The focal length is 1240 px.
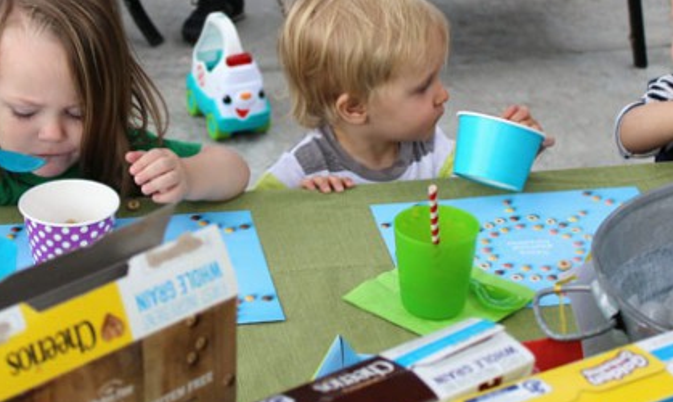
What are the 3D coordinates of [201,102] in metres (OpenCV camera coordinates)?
(-0.42, -0.31, 3.88)

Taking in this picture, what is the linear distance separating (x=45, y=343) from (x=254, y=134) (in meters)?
3.06

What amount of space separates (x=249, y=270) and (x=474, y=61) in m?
2.91

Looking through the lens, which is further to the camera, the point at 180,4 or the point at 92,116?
the point at 180,4

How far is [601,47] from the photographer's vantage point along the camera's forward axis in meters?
4.60

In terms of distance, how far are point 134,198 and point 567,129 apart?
2392 millimetres

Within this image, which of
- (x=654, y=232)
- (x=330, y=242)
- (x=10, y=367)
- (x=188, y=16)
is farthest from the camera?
(x=188, y=16)

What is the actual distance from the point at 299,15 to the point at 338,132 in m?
0.22

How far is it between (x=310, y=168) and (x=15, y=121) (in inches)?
21.5

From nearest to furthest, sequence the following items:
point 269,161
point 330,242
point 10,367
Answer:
point 10,367 → point 330,242 → point 269,161

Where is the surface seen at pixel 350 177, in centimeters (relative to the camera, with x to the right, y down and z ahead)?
(3, -4, 215)

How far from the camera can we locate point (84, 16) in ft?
6.28

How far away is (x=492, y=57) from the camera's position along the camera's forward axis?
14.8 feet

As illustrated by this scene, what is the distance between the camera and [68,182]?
157 centimetres

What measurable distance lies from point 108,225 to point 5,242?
0.47 ft

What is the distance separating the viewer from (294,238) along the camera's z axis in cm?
177

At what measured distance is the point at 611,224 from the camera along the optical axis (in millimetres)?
1294

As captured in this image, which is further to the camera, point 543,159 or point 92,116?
point 543,159

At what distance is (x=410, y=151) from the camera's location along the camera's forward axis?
7.47 ft

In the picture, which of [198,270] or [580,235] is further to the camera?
[580,235]

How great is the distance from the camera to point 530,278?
1.67 meters

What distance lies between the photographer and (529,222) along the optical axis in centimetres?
184

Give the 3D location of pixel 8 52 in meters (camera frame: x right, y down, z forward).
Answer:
(-0.49, -0.22, 1.84)
